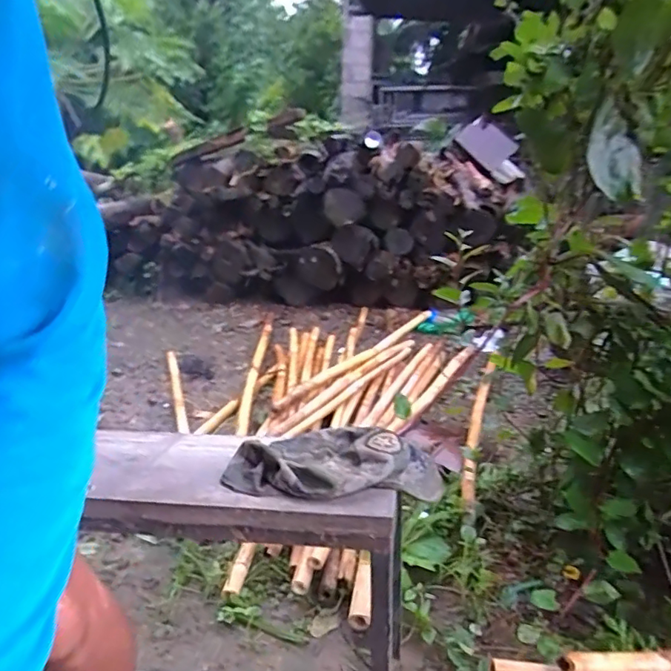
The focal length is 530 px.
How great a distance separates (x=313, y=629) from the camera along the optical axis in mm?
933

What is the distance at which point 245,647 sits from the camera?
91.0 centimetres

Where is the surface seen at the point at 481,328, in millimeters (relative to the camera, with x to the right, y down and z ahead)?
(637, -27, 2277)

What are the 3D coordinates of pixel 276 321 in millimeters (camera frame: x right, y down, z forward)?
(-279, -63, 2588)

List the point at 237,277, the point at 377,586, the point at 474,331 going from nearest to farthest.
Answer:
the point at 377,586
the point at 474,331
the point at 237,277

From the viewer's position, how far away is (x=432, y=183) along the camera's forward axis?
2.41 meters

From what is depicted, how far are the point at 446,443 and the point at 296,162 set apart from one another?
1.64 meters

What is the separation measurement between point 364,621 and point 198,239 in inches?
84.51

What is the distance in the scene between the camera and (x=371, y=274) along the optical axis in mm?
2590

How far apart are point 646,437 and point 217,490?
0.68 meters

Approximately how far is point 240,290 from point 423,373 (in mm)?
1175

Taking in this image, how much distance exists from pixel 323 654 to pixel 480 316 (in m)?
1.66

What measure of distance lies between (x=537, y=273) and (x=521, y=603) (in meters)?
0.63

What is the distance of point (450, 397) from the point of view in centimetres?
175.0

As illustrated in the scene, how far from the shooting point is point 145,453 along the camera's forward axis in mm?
763

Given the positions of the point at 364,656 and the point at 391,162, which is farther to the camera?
the point at 391,162

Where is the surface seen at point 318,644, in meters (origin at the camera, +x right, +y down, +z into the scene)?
(-0.030, 0.549, 0.904)

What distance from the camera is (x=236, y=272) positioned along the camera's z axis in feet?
8.88

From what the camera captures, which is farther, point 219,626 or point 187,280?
point 187,280

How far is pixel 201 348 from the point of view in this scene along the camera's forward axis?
2314 mm

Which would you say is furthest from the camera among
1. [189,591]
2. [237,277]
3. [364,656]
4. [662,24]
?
[237,277]

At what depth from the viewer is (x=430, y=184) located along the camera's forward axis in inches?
94.66

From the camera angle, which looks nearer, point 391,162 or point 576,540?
point 576,540
